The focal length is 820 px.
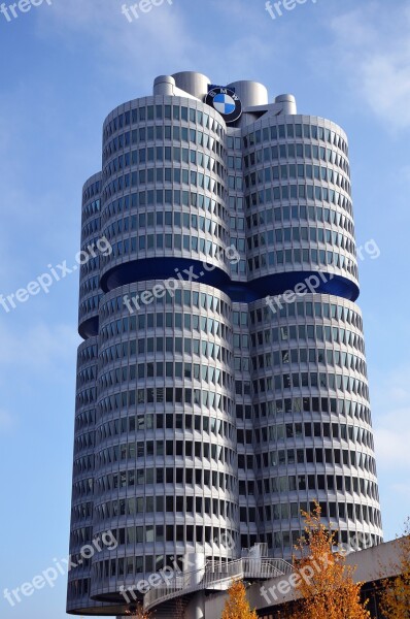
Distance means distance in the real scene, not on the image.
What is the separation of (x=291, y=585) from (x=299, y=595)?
4.81 feet

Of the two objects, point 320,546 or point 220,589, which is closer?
point 320,546

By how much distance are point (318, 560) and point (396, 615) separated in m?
11.9

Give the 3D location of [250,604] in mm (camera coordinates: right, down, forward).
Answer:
(4028, 25841, 72250)

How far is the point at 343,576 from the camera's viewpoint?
187 feet

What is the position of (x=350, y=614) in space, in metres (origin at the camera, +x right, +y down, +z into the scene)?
(8.96, 18.71, 50.53)

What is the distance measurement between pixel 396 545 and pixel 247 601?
21.3 meters

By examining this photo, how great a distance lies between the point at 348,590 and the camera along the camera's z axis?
5159 centimetres

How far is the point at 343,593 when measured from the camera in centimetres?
5247

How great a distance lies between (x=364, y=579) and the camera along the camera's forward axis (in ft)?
185

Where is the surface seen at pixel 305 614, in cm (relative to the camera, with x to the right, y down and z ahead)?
(666, 2019, 5453)

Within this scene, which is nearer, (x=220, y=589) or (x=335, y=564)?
(x=335, y=564)

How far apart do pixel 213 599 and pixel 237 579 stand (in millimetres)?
4222

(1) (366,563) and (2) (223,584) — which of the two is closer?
(1) (366,563)

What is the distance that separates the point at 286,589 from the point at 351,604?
1492 cm

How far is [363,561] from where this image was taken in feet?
185

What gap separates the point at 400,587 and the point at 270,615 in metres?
34.7

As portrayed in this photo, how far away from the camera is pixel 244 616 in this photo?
6253 cm

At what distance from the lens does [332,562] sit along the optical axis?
5438 cm

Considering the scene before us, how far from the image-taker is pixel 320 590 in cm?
5312

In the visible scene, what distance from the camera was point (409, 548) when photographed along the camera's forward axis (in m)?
44.1
